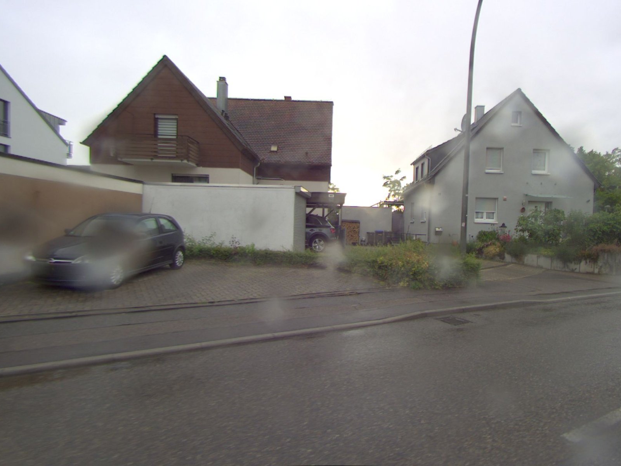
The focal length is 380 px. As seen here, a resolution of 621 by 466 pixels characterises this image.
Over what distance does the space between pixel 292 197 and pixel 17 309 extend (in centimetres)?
775

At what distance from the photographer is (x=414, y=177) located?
2641cm

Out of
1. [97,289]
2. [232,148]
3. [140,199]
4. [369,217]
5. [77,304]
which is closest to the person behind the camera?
[77,304]

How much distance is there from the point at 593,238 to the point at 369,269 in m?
11.4

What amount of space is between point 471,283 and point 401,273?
2.23 meters

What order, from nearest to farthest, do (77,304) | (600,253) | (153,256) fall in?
(77,304) < (153,256) < (600,253)

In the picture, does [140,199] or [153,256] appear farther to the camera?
[140,199]

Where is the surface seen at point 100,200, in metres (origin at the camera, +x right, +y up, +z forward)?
(-5.97, 0.88, 11.34)

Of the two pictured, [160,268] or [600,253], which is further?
[600,253]

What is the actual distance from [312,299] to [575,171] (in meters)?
19.5

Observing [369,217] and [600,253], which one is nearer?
[600,253]

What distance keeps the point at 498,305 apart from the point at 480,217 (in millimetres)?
13905

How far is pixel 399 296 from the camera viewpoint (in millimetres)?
7923

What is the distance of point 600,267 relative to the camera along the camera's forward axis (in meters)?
14.4

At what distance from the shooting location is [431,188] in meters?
20.5

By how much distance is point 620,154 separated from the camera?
1530 inches

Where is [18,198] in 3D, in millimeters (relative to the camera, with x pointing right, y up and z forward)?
(-6295, 721, 8694)

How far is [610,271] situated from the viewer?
14.5m

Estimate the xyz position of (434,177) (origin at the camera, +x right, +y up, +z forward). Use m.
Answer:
(6.75, 2.91, 20.41)

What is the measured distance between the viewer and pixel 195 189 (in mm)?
13000

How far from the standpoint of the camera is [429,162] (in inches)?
901

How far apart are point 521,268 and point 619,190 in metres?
32.2

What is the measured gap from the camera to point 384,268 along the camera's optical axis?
976 cm
